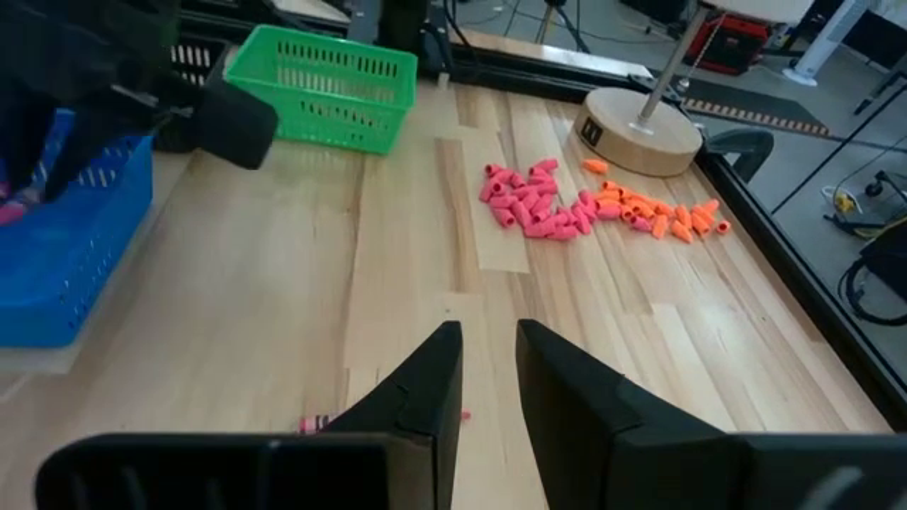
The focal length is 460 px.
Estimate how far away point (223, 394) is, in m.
0.244
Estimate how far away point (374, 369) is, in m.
0.275
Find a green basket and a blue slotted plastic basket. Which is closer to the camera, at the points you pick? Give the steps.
Green basket: at (288, 57), depth: about 45.8 cm
Blue slotted plastic basket: at (46, 309), depth: about 20.9 cm
Comparison: 20.9 < 45.8
Closer: blue slotted plastic basket
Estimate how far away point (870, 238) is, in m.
2.179
